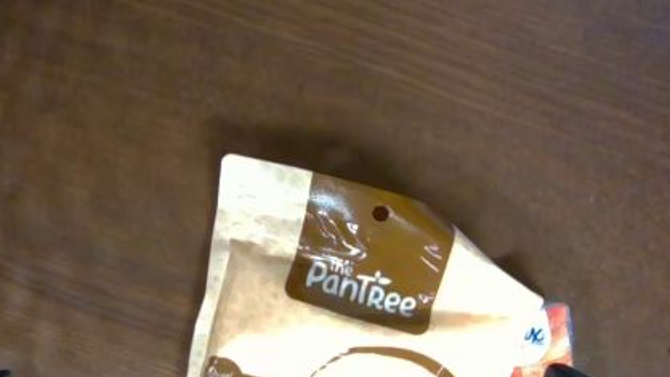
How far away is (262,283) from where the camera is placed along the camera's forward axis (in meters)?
0.251

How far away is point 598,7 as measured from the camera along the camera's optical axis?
0.293 meters

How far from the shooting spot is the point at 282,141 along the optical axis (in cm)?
27.4

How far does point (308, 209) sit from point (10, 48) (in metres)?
0.184

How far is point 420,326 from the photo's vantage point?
0.245m

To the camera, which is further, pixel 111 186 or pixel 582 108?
pixel 582 108

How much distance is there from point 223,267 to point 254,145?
0.065 m

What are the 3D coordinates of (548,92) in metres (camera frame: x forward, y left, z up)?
(0.287, -0.111, 0.050)

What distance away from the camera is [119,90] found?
10.62 inches

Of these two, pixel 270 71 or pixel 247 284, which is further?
pixel 270 71

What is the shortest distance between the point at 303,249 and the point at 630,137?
181 millimetres

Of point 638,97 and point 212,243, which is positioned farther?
point 638,97

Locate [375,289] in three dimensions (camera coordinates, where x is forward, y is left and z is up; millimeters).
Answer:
(248, -19, -48)

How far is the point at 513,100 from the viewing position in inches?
11.22

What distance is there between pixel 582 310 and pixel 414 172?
0.112 meters

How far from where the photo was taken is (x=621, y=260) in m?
0.282

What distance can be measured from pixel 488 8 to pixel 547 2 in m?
0.032

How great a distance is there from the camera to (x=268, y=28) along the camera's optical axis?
27.9 centimetres

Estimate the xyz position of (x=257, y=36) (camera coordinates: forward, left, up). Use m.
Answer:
(0.278, 0.042, 0.081)

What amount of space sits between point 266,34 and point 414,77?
81 millimetres

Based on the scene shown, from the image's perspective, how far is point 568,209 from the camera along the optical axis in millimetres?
282
